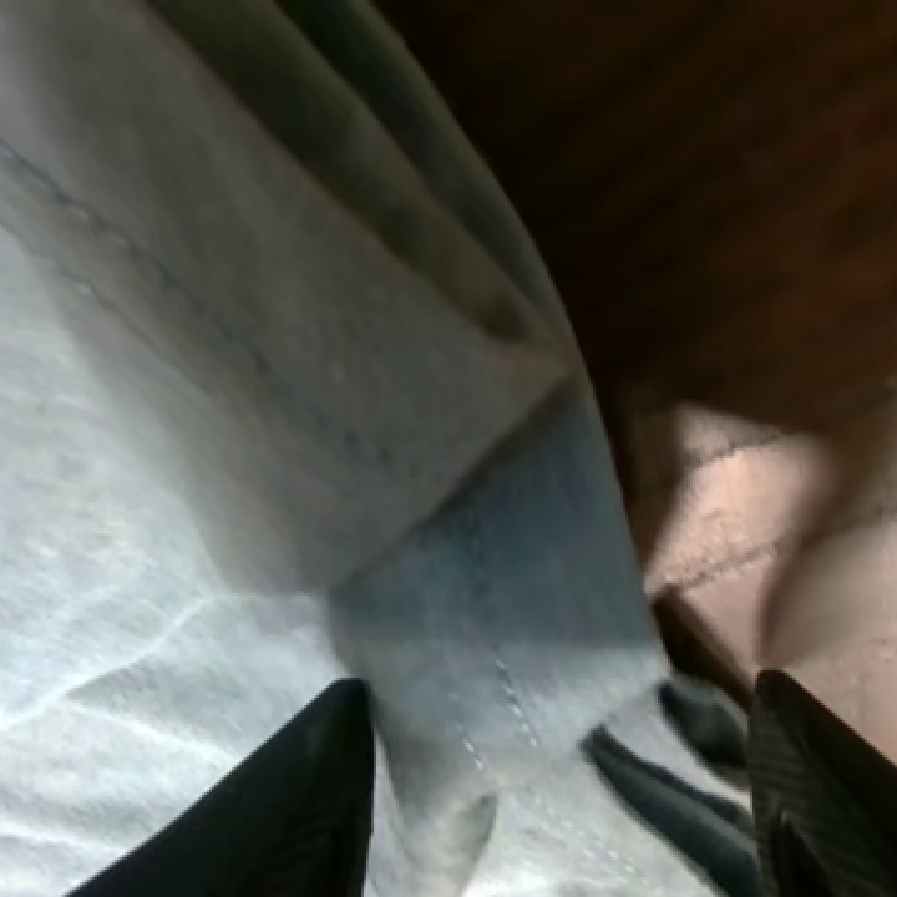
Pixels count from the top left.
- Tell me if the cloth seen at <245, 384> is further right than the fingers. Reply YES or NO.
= NO
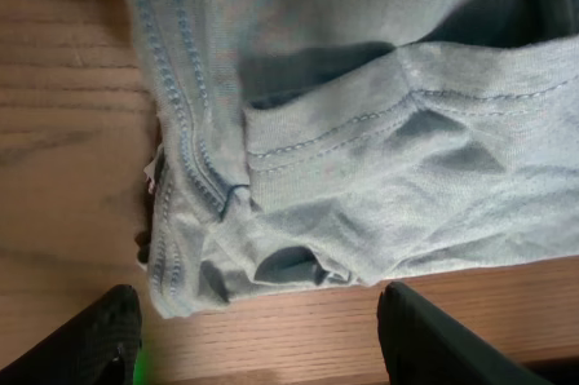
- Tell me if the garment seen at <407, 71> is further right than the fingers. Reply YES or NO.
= YES
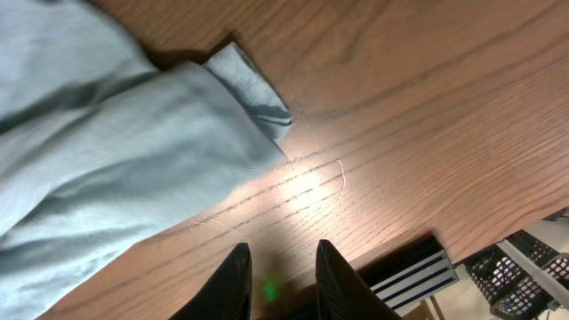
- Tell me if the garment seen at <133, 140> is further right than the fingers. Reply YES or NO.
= NO
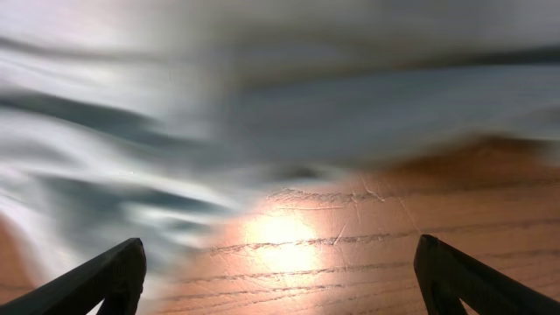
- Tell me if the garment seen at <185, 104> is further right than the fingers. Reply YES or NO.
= NO
